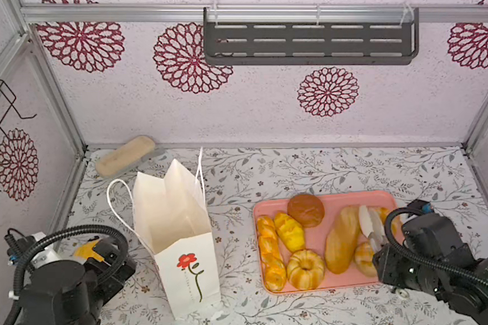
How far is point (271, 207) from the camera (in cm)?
108.0
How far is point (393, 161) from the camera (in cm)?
120.7
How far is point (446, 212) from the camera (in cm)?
108.7
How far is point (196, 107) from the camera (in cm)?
117.9
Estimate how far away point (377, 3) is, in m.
0.950
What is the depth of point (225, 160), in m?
1.211
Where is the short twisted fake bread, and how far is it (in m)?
(291, 231), 1.006 m
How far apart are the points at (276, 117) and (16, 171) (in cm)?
69.1
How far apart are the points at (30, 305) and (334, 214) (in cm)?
76.1
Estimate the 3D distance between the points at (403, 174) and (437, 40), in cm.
36.5
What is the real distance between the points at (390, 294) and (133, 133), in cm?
84.2
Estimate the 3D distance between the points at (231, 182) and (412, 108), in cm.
56.3
